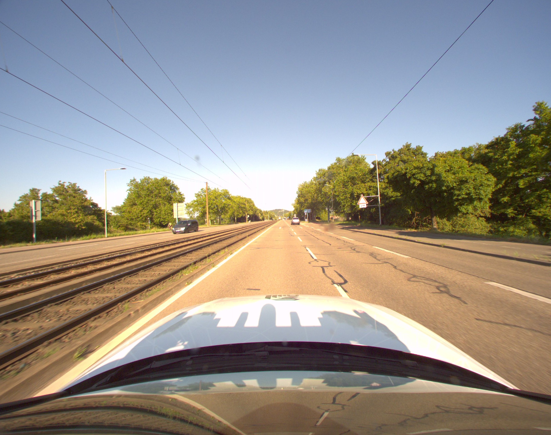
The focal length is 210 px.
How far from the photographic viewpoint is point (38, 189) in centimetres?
2991

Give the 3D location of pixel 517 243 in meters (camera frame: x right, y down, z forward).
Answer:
(10.31, 1.18, 8.93)

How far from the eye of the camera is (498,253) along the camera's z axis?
749 cm

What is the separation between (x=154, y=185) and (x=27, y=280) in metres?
60.5

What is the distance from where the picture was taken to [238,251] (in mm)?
9712

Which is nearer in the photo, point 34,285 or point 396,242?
point 34,285

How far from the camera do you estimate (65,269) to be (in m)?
7.43

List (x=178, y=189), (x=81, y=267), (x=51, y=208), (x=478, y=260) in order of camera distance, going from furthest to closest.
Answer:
(x=178, y=189)
(x=51, y=208)
(x=81, y=267)
(x=478, y=260)

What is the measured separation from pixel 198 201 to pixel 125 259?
5667 cm

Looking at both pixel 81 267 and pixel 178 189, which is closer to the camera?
pixel 81 267

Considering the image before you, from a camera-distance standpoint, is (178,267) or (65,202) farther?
(65,202)

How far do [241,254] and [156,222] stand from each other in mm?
61072

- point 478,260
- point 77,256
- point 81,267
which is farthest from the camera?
point 77,256

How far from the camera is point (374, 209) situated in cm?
2572

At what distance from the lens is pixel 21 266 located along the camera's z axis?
8367mm

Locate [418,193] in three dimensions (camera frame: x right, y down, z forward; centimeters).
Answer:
(1049, -172, 1553)

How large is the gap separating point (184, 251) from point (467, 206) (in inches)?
745

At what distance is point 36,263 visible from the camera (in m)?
8.83

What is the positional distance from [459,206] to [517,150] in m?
13.6

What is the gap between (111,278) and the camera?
18.6 ft

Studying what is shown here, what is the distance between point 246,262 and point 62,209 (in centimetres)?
3698

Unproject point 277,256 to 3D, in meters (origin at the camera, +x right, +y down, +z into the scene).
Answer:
(-0.07, 1.57, 8.07)

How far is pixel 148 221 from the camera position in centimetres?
5365
